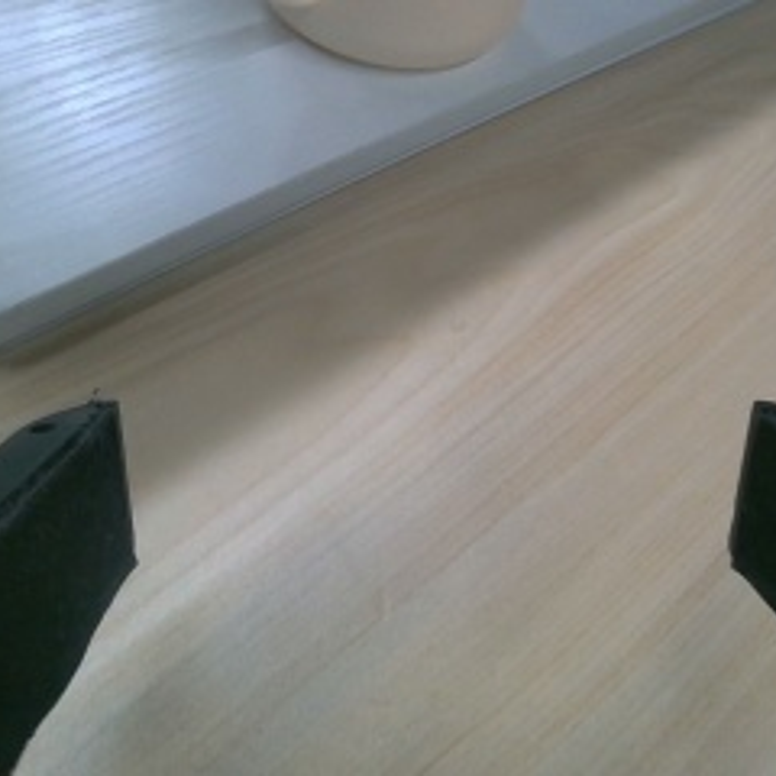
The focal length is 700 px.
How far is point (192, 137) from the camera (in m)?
0.182
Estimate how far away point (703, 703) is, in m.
0.139
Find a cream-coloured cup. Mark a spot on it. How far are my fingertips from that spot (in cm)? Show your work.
Where the fingertips would meet: pixel (419, 435), depth ≈ 11.4 cm
Cream-coloured cup: pixel (396, 33), depth ≈ 19.8 cm
Ahead = object depth − fingertip depth = 19.8 − 11.4 = 8.4 cm
Right of the fingertips ≈ 0.1 cm
Down from the fingertips ≈ -10.8 cm
Distance = √(ahead² + right² + down²) = √(8.4² + 0.1² + (-10.8)²) = 13.7 cm
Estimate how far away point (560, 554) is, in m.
0.152
